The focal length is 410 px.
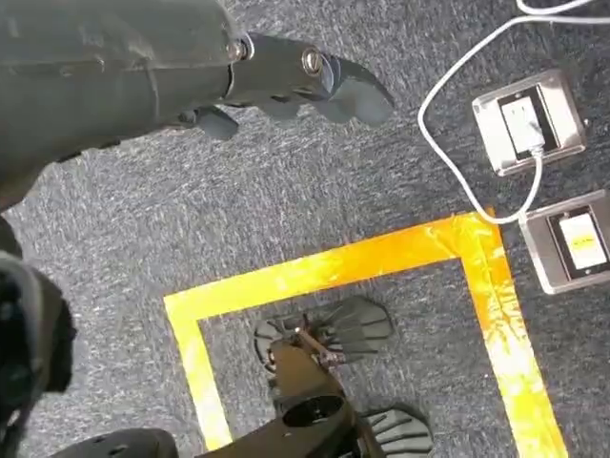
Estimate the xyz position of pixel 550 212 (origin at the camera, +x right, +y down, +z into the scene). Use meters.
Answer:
(0.317, -0.022, 0.532)

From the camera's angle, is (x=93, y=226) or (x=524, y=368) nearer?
(x=524, y=368)

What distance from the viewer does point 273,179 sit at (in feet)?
2.154

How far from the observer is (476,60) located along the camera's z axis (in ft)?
1.818

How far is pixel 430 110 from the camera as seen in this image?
1.893 feet

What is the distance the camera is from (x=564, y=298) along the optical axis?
1.756 feet

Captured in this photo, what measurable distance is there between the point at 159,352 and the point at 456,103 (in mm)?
652

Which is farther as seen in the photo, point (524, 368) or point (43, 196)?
point (43, 196)

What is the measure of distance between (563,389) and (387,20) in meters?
0.562

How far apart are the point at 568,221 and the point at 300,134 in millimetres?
387

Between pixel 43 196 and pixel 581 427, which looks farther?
pixel 43 196

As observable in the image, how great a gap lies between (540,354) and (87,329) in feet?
2.599

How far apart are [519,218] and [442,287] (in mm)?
139

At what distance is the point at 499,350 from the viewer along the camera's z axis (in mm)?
566

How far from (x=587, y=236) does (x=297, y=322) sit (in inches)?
16.36

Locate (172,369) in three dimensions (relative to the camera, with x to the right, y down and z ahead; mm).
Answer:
(-244, 260, 744)

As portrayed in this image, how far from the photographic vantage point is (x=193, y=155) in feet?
2.283

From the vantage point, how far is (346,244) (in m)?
0.627

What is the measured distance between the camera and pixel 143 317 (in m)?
0.755

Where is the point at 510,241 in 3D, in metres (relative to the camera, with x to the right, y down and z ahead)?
(0.276, 0.017, 0.554)

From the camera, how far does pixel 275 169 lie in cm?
65.4
